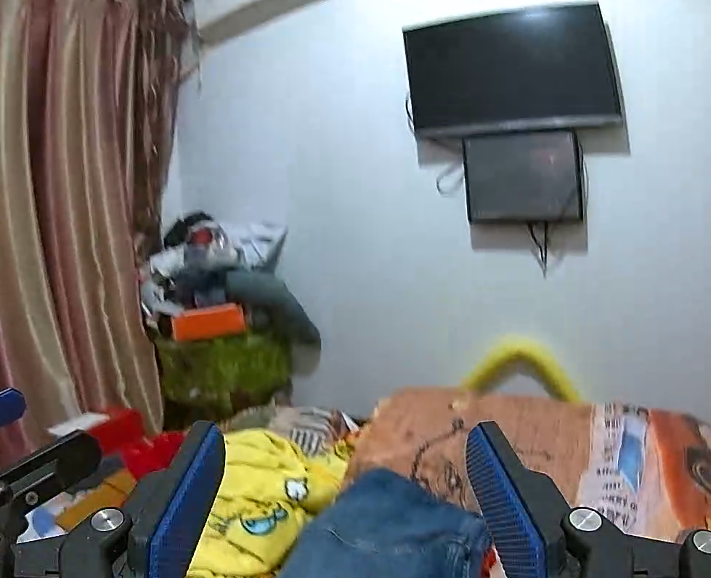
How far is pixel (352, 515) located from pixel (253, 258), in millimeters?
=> Close to 1429mm.
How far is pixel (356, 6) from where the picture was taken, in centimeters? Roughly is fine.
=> It's roughly 161cm from the lens.
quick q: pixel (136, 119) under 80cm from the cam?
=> No.
